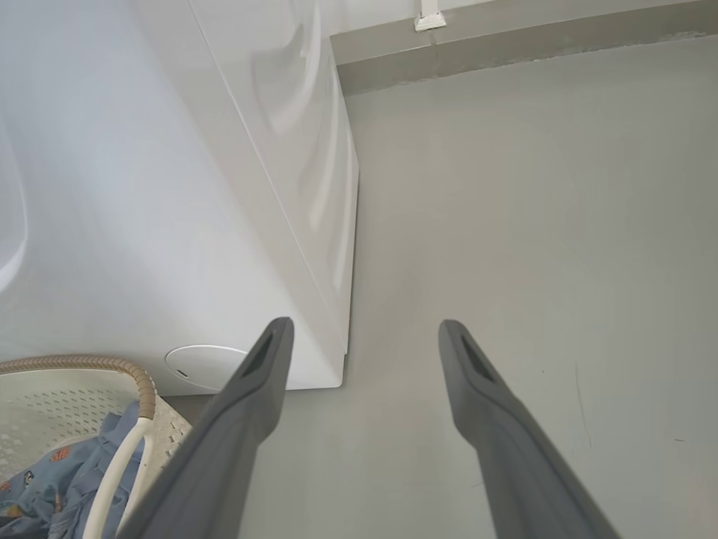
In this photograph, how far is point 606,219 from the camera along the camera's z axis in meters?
0.511

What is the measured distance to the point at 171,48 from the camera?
5.89 inches

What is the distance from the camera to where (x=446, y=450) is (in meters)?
0.372

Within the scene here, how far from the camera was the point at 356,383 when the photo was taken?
43.5cm

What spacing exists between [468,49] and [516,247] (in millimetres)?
495

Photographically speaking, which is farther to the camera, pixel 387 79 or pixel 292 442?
pixel 387 79

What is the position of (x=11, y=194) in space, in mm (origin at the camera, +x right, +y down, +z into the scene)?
(-211, -46, 211)

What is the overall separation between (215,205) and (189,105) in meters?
0.050

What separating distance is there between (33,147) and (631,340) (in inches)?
20.84

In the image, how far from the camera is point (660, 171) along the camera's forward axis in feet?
1.785

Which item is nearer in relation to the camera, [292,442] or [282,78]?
[282,78]

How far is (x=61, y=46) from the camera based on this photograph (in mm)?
128

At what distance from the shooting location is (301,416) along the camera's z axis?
42.3 centimetres

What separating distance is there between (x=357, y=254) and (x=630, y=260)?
35.9 cm

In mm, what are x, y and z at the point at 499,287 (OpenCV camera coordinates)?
(181, 24, 479)

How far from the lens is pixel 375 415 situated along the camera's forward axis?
408 mm

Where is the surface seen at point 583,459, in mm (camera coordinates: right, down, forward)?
(210, 178, 343)

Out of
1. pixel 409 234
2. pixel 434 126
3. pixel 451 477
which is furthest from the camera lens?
pixel 434 126

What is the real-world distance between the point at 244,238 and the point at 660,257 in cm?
50.6

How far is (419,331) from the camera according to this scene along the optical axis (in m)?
0.464

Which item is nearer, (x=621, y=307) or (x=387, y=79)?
(x=621, y=307)

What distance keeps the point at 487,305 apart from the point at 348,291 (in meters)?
0.178

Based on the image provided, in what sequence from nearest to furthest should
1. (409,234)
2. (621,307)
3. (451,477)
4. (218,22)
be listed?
1. (218,22)
2. (451,477)
3. (621,307)
4. (409,234)
